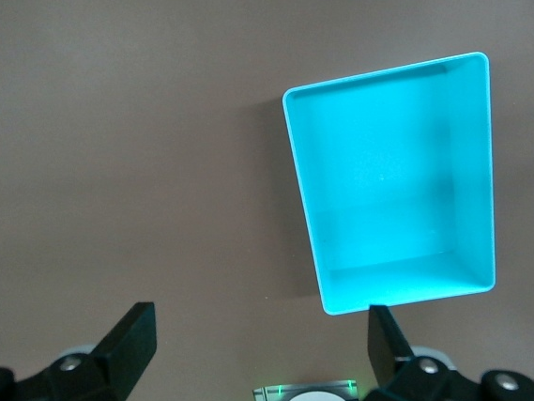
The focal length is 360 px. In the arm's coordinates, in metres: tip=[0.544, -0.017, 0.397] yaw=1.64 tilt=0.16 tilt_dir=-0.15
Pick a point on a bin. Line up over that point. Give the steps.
Bin: at (390, 179)
Where the gripper would land: (288, 148)
Gap right in the image: about 0.157 m
Gap up in the image: about -0.049 m
Image right, in the arm's axes = (cos(yaw), sin(yaw)) = (cos(1.64), sin(1.64)) = (-0.069, 0.998)
Image up, in the arm's axes = (-sin(yaw), cos(yaw)) = (-0.998, -0.069)
Move = gap right * image right + gap up * image up = 0.157 * (-0.069, 0.998) + (-0.049) * (-0.998, -0.069) = (0.038, 0.160) m
Target = tip + move = (0.544, -0.017) + (0.038, 0.160) = (0.582, 0.143) m
Distance to move = sqrt(0.038^2 + 0.160^2) = 0.164 m
Lined up before moving (within 0.02 m)? 0.164 >= 0.02, so no
